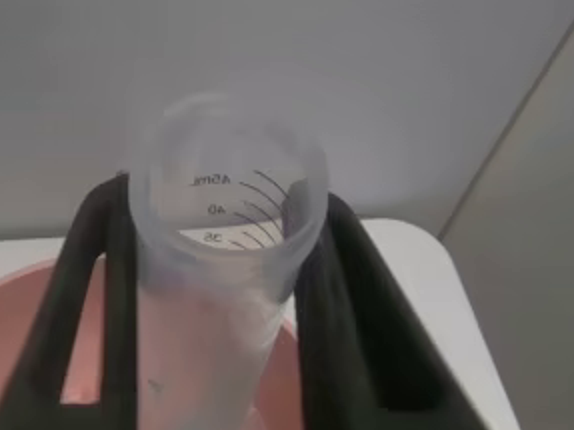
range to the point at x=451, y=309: 32.8 cm
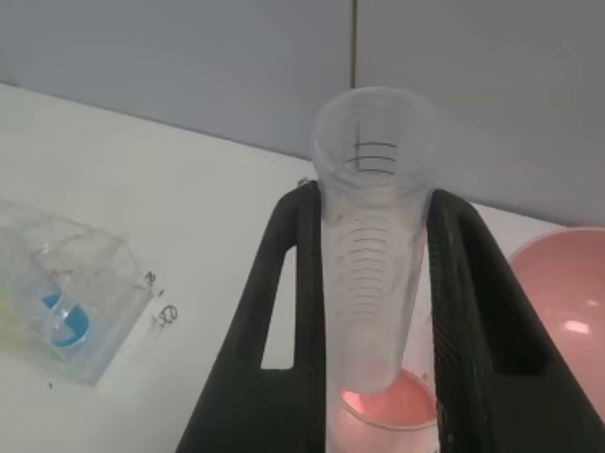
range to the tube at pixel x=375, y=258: 13.1 cm
